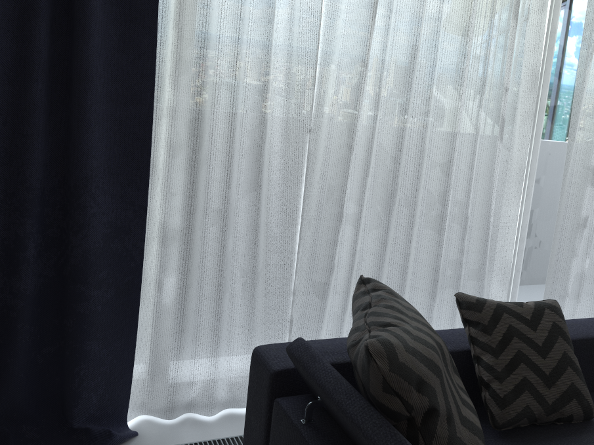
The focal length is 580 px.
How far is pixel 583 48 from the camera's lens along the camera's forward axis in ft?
8.45

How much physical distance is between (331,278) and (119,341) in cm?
82

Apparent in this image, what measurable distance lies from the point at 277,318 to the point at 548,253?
160cm

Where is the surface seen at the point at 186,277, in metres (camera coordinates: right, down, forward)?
(-0.40, 0.20, 2.10)

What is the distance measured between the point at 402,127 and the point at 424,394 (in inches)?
51.7

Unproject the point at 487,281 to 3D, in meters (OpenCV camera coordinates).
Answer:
(0.89, 0.27, 2.73)

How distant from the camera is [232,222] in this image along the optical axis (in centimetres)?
217

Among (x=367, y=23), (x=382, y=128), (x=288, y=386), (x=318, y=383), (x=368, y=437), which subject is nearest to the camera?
(x=368, y=437)

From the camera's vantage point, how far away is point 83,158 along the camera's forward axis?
180 cm

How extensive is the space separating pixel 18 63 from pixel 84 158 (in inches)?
13.2

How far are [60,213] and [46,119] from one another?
31 centimetres

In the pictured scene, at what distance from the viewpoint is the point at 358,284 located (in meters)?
1.70

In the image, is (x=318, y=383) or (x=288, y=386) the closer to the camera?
(x=318, y=383)

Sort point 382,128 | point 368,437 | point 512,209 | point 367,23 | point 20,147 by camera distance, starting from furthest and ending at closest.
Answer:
point 512,209 → point 382,128 → point 367,23 → point 20,147 → point 368,437

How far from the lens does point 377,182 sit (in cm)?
238

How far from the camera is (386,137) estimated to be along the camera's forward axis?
2.35 metres

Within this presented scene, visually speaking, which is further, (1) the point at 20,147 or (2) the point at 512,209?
(2) the point at 512,209

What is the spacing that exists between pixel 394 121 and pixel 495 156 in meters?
0.54

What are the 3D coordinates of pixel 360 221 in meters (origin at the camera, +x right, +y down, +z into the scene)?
(0.26, -0.01, 2.35)

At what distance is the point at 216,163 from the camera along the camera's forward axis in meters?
2.10

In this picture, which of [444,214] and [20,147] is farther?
[444,214]

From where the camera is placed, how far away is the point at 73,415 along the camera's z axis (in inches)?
78.4

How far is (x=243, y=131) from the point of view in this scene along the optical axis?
2115mm
